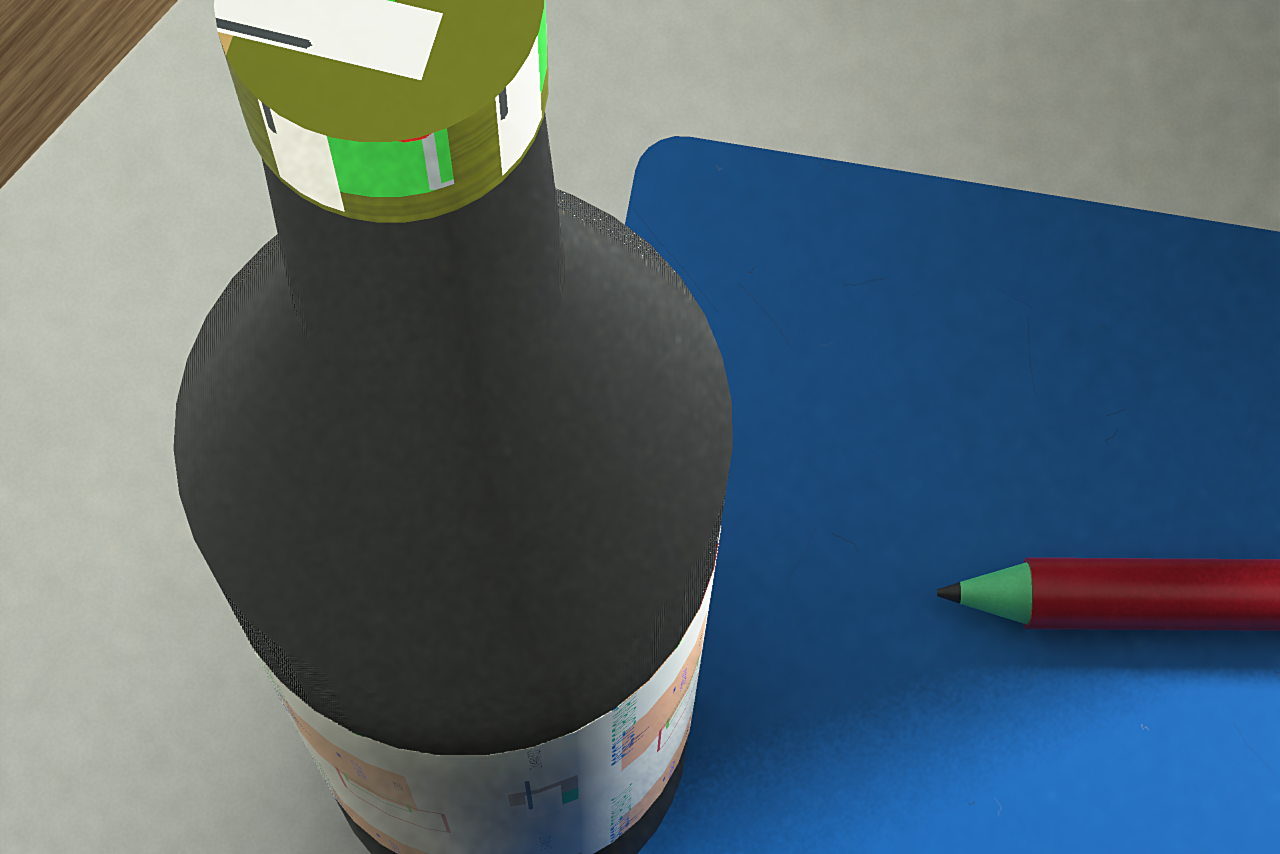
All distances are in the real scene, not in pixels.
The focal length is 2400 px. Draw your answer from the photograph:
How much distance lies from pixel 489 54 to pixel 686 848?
0.303m

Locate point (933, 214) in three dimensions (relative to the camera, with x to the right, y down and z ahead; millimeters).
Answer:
(66, -48, 542)

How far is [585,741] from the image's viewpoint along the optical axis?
35.8cm

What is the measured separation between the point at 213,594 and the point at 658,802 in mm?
112

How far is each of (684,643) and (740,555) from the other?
6.15 inches

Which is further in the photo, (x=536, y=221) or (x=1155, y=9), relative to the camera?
(x=1155, y=9)

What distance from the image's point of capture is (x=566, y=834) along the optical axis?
0.421 m

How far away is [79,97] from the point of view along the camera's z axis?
1265 mm

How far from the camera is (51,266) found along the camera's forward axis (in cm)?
53.5

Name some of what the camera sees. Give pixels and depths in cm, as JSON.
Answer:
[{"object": "bottle", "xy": [454, 440], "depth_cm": 27.7}]

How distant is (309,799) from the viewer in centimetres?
49.6

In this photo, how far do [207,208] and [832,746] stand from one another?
0.606 ft

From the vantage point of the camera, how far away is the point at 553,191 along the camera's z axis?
0.255 metres

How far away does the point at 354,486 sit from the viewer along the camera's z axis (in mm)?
285

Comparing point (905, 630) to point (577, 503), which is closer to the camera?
point (577, 503)

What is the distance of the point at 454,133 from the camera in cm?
21.5

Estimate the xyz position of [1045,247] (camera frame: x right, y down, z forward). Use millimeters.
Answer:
(91, -40, 540)

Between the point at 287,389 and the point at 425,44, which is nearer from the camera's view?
the point at 425,44
